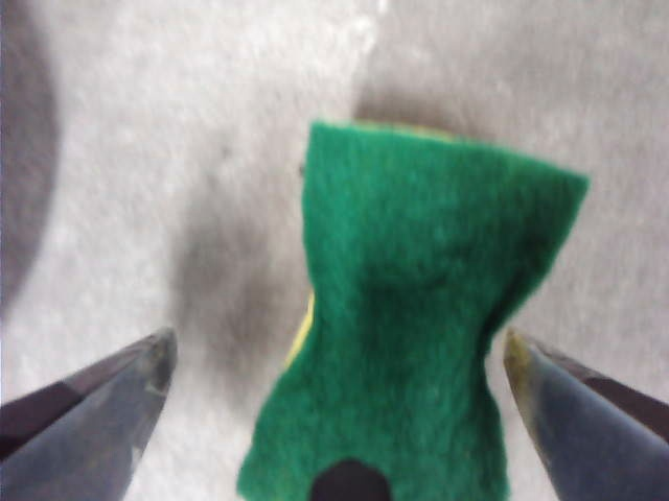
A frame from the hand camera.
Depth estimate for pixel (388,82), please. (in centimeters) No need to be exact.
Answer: roughly 14 cm
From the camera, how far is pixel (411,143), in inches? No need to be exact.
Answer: roughly 4 in
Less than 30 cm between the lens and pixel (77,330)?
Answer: yes
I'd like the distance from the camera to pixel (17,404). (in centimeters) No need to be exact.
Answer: roughly 7 cm
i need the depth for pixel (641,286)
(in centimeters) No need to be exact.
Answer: roughly 14 cm
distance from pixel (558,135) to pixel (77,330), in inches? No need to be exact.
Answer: roughly 6 in
